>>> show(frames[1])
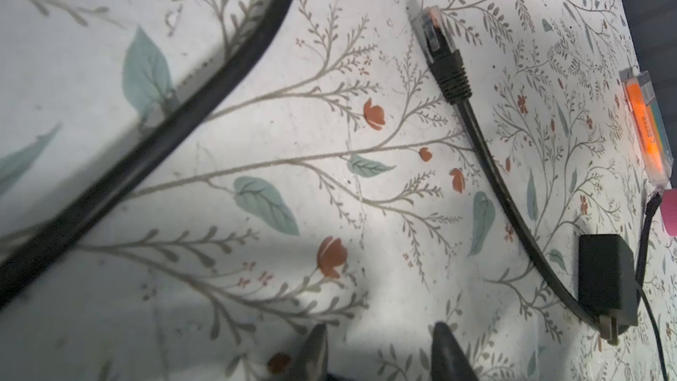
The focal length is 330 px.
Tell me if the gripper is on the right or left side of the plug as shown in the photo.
left

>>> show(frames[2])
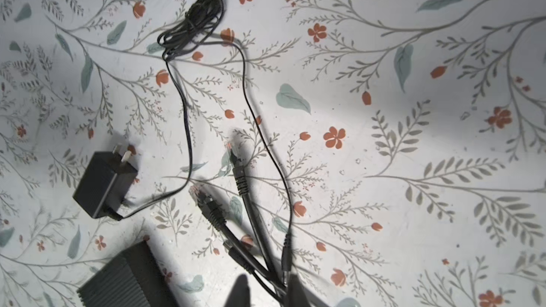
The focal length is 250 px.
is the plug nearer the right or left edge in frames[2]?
left

